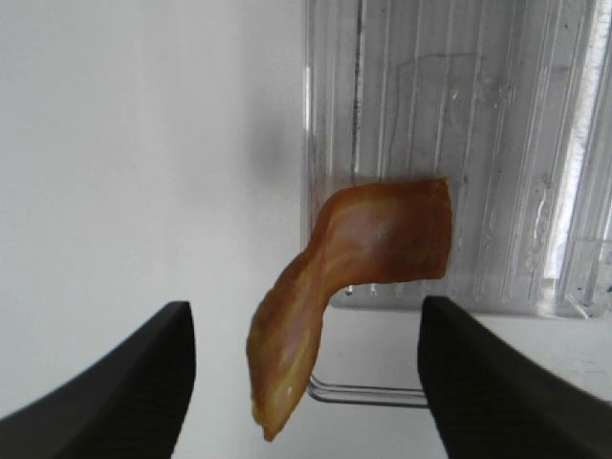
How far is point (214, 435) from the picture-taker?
23.4 cm

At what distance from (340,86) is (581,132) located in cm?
9.1

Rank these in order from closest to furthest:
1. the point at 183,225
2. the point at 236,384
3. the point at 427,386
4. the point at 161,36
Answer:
1. the point at 427,386
2. the point at 161,36
3. the point at 183,225
4. the point at 236,384

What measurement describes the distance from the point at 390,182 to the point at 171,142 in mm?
89

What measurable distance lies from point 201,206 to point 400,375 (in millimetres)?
118

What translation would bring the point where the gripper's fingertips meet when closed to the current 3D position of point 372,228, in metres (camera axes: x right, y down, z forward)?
(0.027, -0.024, 0.069)

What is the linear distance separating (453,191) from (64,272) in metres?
0.171

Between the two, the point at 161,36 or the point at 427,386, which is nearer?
the point at 427,386

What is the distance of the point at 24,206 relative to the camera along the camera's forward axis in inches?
7.94

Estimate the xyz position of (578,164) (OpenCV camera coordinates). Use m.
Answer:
(0.104, -0.017, 0.181)

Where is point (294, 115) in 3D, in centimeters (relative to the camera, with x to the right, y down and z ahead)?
(-0.4, -3.6, 18.3)

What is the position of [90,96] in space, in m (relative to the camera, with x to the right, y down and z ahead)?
(-0.083, -0.044, 0.185)

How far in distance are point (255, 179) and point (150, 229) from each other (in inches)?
2.02

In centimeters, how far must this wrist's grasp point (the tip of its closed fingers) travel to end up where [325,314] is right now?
9.0

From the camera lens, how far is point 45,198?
0.200 meters

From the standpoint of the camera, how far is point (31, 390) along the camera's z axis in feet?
0.762

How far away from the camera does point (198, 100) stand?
0.602 ft

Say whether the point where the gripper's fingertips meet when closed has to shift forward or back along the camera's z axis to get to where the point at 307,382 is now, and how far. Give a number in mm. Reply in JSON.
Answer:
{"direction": "forward", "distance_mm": 26}

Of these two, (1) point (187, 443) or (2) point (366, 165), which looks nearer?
(2) point (366, 165)

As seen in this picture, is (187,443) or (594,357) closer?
(594,357)

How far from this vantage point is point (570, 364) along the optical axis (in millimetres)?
210

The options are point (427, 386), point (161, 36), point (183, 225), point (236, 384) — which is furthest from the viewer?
point (236, 384)

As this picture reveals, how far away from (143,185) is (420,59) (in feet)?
0.393

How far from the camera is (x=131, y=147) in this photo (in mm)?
191

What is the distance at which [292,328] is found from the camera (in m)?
0.129

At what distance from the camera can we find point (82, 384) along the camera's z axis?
0.080 meters

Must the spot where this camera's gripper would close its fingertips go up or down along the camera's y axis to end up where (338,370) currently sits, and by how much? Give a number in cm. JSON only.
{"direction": "down", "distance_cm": 4.3}
